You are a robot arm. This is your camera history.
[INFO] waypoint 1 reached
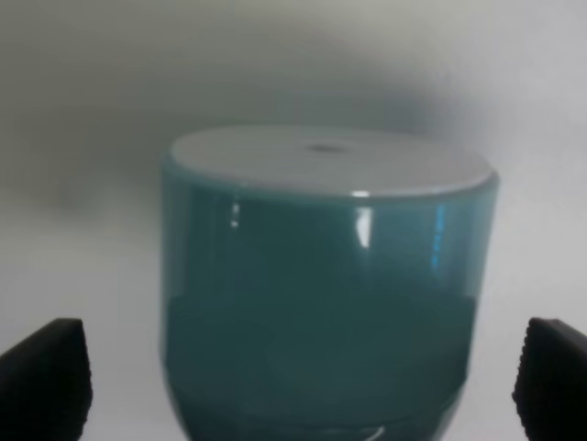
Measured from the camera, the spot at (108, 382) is 18.0 cm away.
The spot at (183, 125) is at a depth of 15.5 cm.
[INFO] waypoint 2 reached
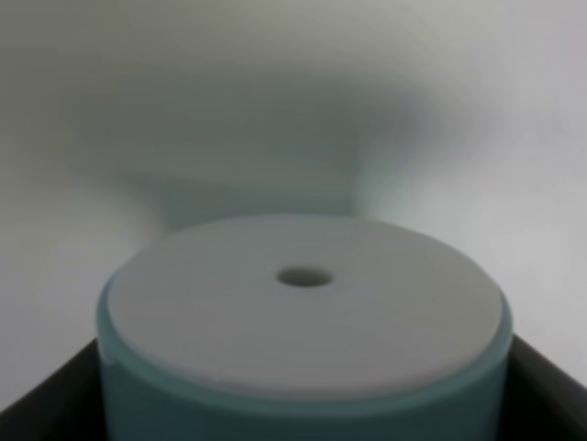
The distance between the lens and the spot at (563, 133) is 15.8 cm.
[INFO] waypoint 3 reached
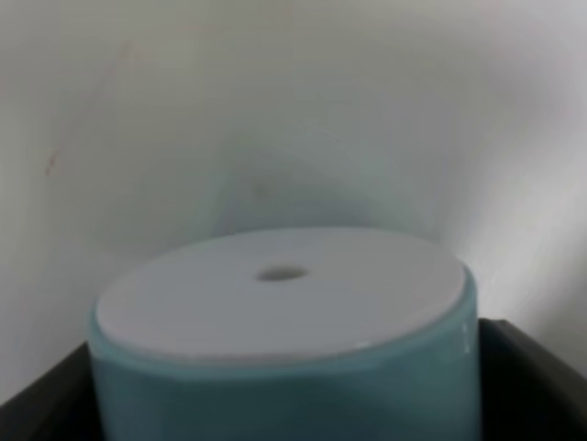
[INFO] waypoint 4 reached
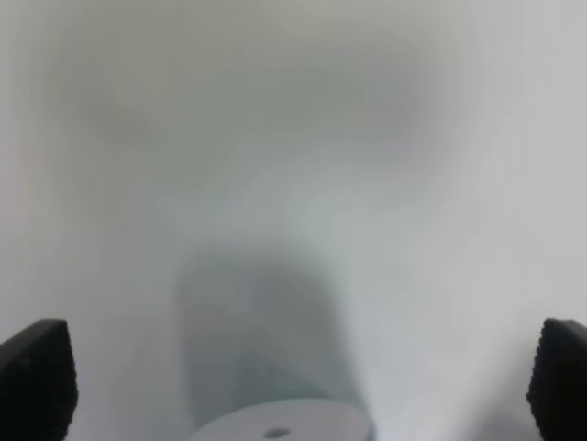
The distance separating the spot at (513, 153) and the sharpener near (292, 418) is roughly 13.5 cm.
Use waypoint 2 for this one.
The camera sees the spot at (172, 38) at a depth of 15.8 cm.
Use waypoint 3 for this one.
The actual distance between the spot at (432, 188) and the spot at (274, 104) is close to 4.4 cm.
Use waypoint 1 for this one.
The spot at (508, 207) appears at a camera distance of 15.7 cm.
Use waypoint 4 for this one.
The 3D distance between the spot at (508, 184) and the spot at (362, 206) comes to 5.5 cm.
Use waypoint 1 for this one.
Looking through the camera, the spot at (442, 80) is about 14.8 cm away.
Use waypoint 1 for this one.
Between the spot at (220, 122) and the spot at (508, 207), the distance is 8.5 cm.
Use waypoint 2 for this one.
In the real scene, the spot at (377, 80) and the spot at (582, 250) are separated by 8.0 cm, point to point.
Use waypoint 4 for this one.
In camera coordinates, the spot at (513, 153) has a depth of 20.8 cm.
